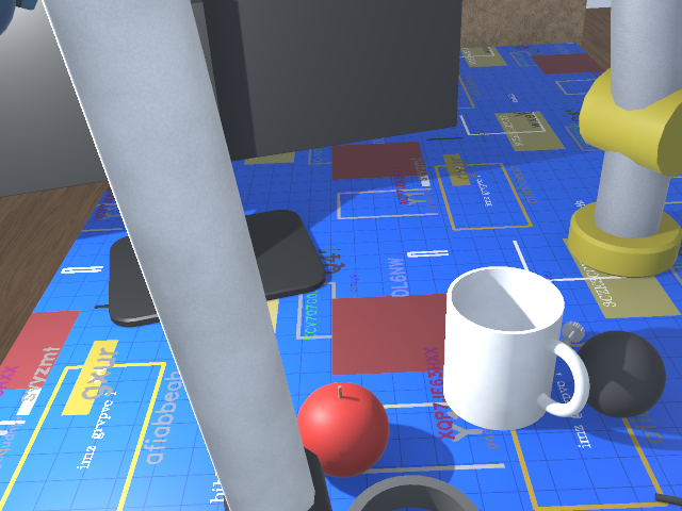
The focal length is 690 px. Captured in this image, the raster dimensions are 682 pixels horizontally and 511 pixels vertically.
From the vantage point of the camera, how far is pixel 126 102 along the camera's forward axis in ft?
0.670

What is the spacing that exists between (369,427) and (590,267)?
35.2 cm

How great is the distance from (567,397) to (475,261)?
0.690 feet

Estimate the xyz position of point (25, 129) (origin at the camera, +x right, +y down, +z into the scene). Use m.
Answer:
(-0.285, -0.114, 0.626)

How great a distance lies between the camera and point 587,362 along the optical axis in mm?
523

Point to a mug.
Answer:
[506, 362]

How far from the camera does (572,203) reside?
2.734 feet

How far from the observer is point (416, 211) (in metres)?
0.837

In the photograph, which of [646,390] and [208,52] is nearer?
[646,390]

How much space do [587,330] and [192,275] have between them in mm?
485

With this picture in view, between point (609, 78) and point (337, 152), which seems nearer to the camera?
point (609, 78)

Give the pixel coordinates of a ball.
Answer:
[622,374]

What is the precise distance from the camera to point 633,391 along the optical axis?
1.653 feet

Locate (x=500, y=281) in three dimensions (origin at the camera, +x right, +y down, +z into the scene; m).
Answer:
(0.129, 0.021, 0.562)

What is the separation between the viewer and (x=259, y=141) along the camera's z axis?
0.692 metres

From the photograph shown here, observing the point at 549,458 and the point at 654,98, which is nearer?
the point at 549,458

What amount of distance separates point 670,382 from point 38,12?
60.9 cm

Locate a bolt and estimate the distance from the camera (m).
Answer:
(572, 332), 0.612 m

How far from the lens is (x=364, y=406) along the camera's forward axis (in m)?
0.485

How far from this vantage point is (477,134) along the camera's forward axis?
1.022 m
